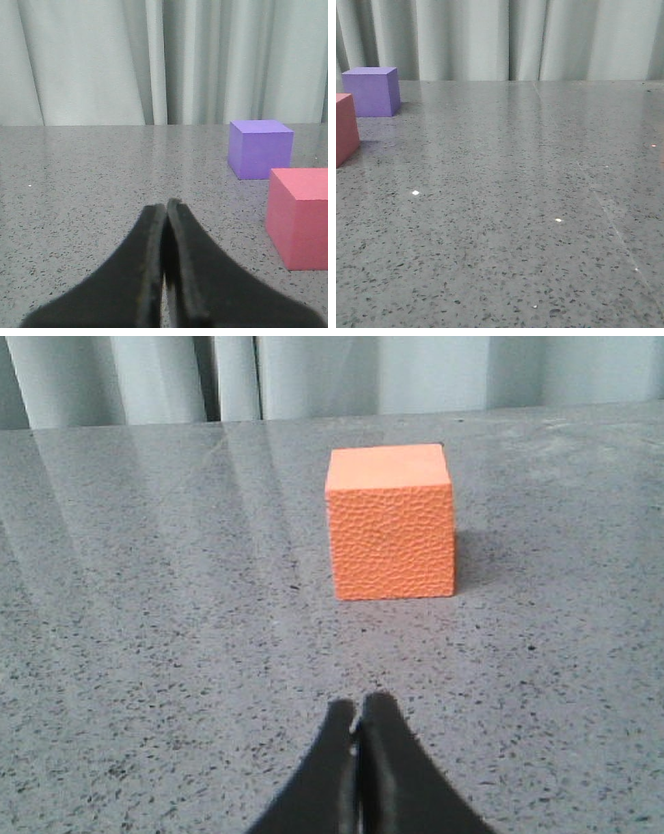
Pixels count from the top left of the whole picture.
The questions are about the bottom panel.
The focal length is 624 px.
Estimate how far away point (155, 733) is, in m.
0.237
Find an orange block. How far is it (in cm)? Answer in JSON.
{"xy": [389, 537], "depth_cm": 29.6}
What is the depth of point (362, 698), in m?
0.246
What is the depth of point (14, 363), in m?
0.658
